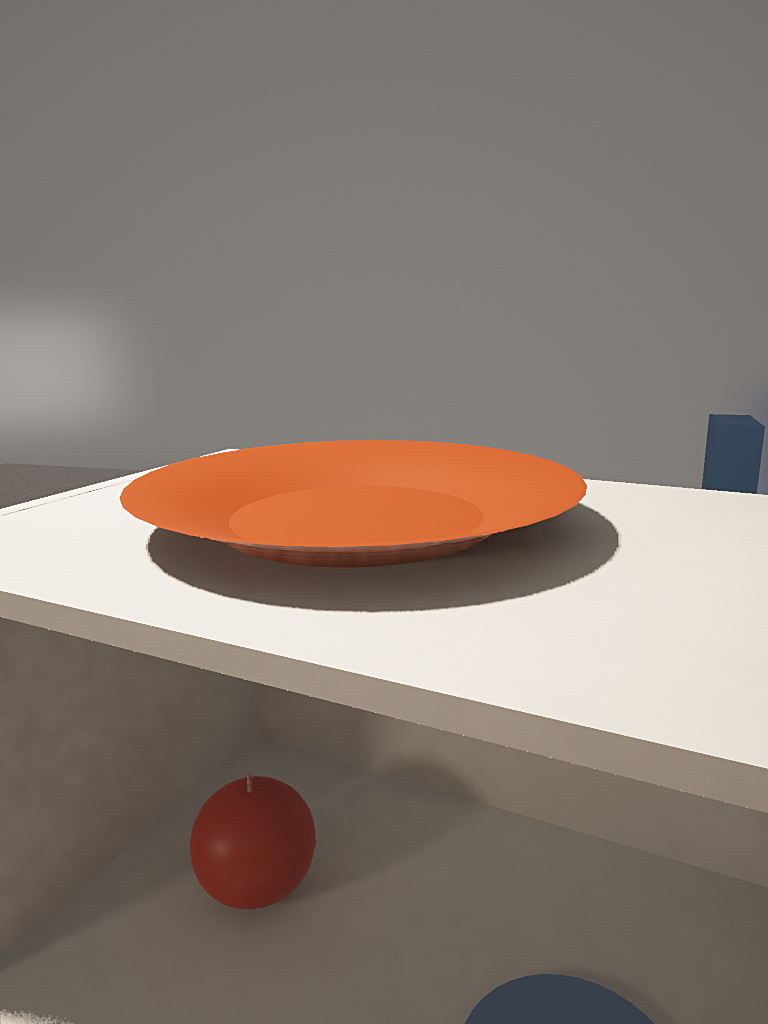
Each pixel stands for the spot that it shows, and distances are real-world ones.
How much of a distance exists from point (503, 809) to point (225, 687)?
0.199 m

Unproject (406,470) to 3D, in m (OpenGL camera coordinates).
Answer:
(0.011, 0.021, -0.378)

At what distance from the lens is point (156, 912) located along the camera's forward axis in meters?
0.389

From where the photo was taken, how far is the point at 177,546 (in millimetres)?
292

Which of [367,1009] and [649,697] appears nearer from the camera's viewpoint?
[649,697]

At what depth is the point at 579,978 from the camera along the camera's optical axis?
0.343 m

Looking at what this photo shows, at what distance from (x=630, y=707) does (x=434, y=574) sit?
0.098 metres

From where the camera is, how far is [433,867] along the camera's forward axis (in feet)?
1.371

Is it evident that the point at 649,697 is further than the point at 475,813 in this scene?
No

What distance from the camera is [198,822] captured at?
1.258ft

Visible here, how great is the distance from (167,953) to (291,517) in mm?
230

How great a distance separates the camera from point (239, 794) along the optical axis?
386mm

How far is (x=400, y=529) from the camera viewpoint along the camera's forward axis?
0.296 m

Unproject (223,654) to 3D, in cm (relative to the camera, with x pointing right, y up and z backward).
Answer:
(-4.5, -4.0, -20.7)

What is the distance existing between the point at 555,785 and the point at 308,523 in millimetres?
250

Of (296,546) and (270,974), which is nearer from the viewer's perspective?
(296,546)

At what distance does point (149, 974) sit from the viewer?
13.89 inches
